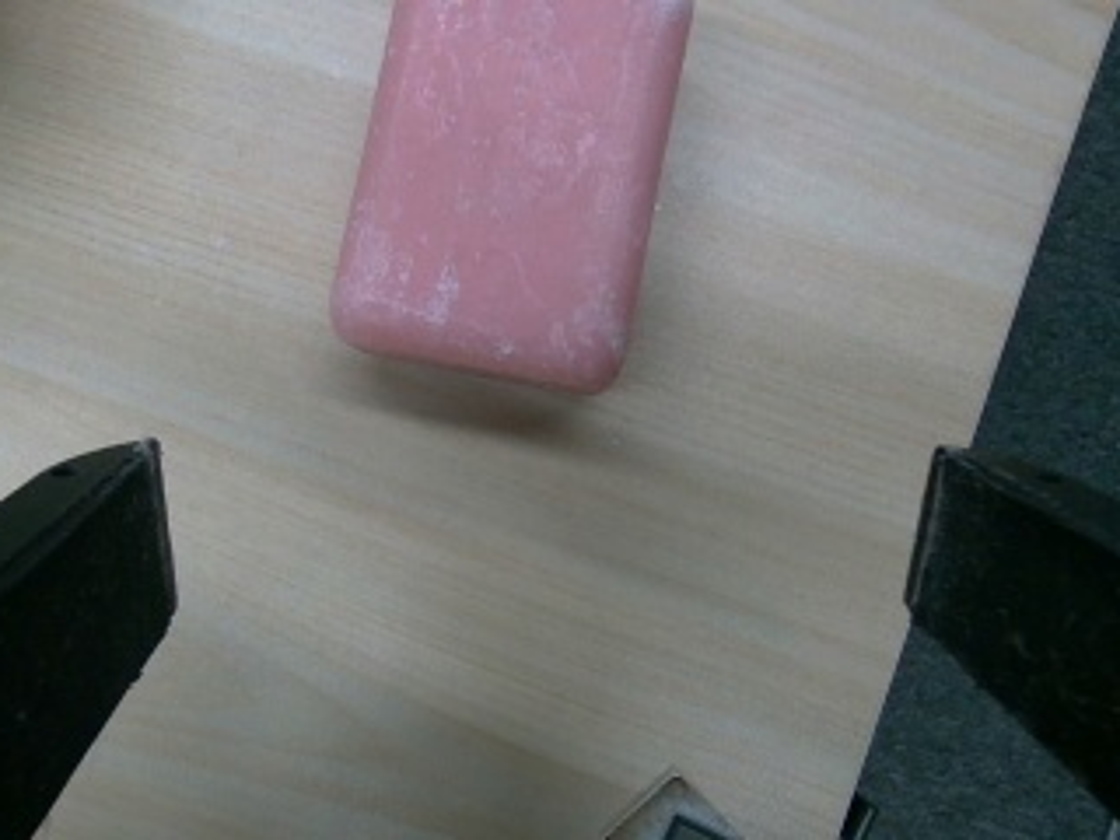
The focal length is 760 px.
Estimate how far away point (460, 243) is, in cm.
12.8
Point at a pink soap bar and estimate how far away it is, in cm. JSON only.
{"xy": [502, 218], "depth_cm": 12.8}
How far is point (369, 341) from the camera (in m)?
0.133
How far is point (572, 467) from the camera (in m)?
0.157
